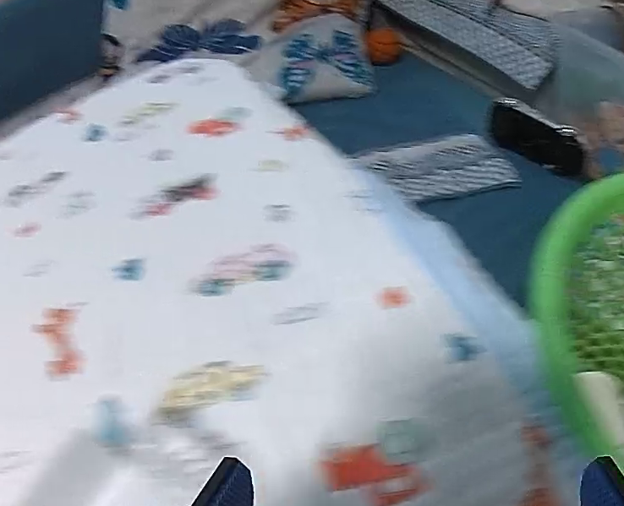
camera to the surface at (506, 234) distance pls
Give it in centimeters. I'd say 69.1 cm.
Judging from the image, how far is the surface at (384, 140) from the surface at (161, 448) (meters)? I'd say 0.774 m.
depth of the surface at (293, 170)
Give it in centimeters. It's 33.4 cm away.
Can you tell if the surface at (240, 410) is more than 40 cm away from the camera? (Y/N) N
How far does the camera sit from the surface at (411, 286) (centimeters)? It's about 25.2 cm away.
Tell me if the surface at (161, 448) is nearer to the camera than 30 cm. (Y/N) Y
